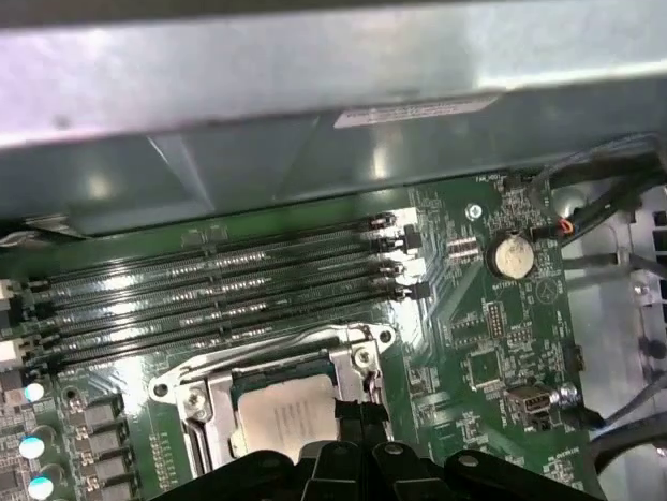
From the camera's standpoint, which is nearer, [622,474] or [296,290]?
[296,290]

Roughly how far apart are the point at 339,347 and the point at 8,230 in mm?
125

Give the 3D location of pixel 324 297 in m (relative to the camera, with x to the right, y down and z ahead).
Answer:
(-0.004, 0.020, 0.182)

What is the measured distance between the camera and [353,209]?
18.5cm

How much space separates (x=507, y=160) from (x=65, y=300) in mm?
187

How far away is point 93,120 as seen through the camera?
0.026m

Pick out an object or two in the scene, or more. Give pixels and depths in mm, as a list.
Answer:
- round silver battery (509, 254): 196 mm

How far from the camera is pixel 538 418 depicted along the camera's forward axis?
19.7cm

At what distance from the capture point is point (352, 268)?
184mm

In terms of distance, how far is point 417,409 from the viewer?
0.192m

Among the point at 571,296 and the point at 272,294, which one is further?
the point at 571,296

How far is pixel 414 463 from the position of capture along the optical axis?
10.4 cm

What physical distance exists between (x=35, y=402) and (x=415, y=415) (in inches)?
6.11

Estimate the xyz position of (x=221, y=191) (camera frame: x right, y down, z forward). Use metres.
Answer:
(-0.032, -0.017, 0.124)

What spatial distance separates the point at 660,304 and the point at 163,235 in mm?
258

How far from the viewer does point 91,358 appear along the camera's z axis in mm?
162

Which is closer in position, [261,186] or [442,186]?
[261,186]

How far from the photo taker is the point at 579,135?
144mm
